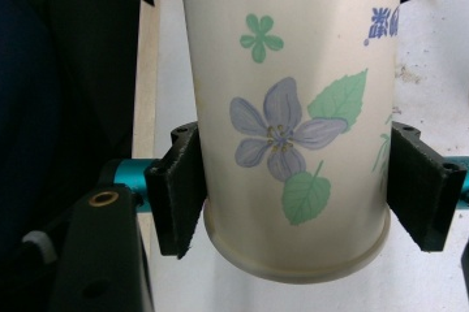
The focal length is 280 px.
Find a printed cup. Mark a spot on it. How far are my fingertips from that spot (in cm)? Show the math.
Where the fingertips would meet: at (291, 172), depth ≈ 11.2 cm
Printed cup: at (293, 59), depth ≈ 6.7 cm
Forward = object depth − fingertip depth = 6.7 − 11.2 = -4.5 cm
Right of the fingertips ≈ -0.3 cm
Down from the fingertips ≈ -3.0 cm
Total distance = √(forward² + right² + down²) = √((-4.5)² + (-0.3)² + (-3.0)²) = 5.4 cm
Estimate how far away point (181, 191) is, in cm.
8.3
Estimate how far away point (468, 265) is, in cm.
7.3
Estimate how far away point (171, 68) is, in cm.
18.6
